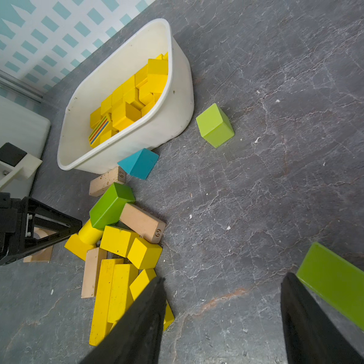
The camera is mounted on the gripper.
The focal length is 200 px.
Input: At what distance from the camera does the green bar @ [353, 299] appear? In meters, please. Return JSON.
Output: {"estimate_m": 0.112}
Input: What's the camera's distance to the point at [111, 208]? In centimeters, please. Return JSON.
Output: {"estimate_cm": 31.0}
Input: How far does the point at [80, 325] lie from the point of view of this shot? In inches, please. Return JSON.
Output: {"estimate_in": 12.8}
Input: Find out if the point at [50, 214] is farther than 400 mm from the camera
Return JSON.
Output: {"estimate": false}
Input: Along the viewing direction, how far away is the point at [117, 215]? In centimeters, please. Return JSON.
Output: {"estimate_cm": 32.3}
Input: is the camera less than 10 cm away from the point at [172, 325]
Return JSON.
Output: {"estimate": false}
